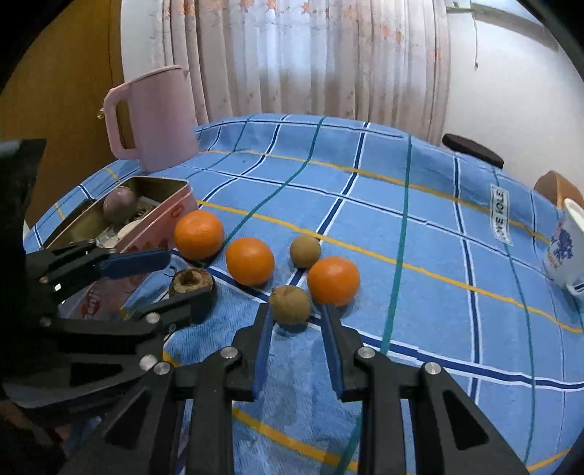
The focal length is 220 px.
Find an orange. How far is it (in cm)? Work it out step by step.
Position in the image: (333, 279)
Endpoints: (307, 276), (359, 284)
Apparent size = sqrt((359 - 307)^2 + (284 - 276)^2) = 53 px
True size ≈ 3.5 cm
Depth = focal length * true size / apparent size = 220 * 3.5 / 53 = 14.5 cm
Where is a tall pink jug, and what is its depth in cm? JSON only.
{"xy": [163, 121], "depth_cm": 32.3}
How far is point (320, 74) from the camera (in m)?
0.966
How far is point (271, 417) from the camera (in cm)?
10.1
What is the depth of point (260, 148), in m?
0.371
